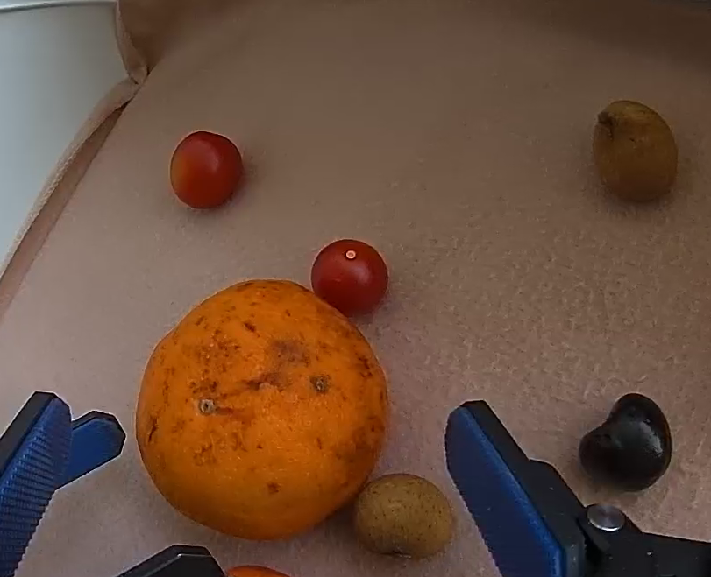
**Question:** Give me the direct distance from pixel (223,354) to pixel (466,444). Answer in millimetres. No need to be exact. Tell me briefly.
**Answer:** My estimate is 64 mm.

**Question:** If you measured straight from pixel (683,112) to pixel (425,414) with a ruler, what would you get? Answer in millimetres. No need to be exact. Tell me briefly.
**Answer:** That's roughly 130 mm.

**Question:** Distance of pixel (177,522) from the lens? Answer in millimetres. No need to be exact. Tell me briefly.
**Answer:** Close to 173 mm.

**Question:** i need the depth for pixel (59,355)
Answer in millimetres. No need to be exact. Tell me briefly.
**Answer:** I'd estimate 232 mm.

